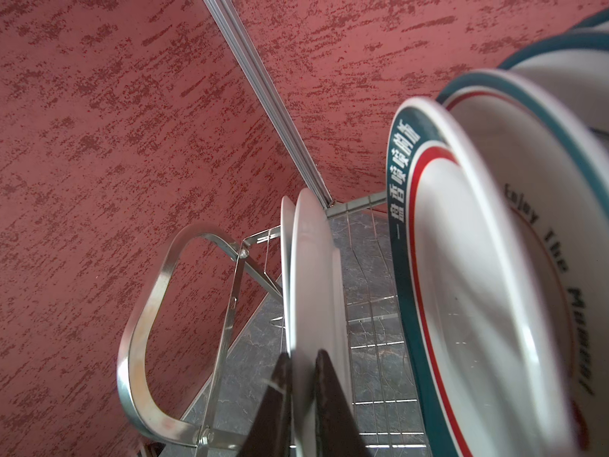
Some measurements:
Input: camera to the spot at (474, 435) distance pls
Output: 124 millimetres.
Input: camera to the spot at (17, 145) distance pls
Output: 347 millimetres.
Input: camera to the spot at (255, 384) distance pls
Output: 553 millimetres.
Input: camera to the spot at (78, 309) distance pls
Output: 440 millimetres.
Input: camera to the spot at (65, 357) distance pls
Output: 443 millimetres.
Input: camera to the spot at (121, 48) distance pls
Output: 400 millimetres.
